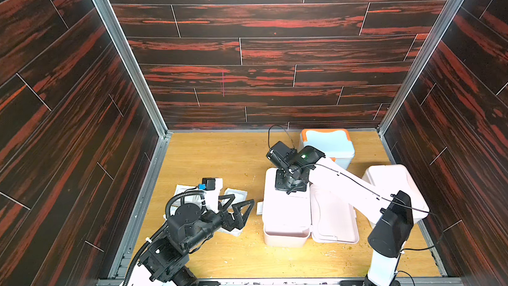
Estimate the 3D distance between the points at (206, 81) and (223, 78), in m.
0.075
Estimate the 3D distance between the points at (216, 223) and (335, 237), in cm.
42.4
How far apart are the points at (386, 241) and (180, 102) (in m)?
1.008
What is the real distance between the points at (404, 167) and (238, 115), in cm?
77.3
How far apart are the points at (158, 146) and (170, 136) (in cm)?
8.4
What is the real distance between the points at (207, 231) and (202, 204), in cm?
6.9
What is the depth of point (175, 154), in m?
1.142
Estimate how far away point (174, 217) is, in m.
0.505
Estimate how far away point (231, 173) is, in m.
1.060
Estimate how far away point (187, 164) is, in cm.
110.6
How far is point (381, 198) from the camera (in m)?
0.478
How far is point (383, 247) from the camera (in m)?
0.492
